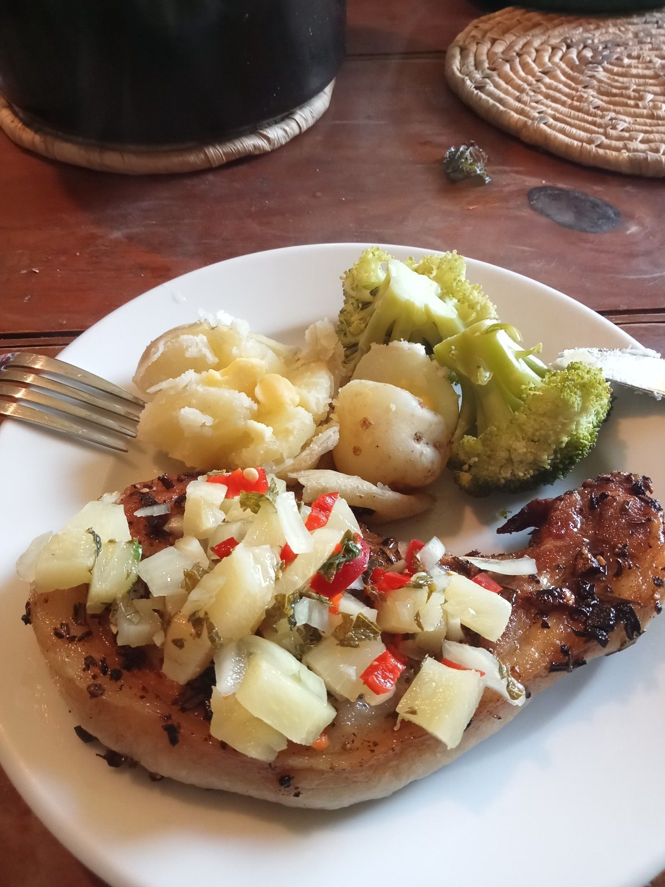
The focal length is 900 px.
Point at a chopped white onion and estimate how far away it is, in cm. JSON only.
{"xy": [505, 565], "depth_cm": 26.0}
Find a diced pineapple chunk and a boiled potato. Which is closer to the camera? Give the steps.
Diced pineapple chunk: at (239, 590), depth ~ 22.7 cm
Boiled potato: at (389, 435), depth ~ 29.2 cm
Depths: 22.7 < 29.2
Closer to the camera: diced pineapple chunk
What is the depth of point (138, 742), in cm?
23.4
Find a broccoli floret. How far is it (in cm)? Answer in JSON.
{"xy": [518, 410], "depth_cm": 30.0}
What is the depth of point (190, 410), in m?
0.29
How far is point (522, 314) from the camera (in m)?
0.34
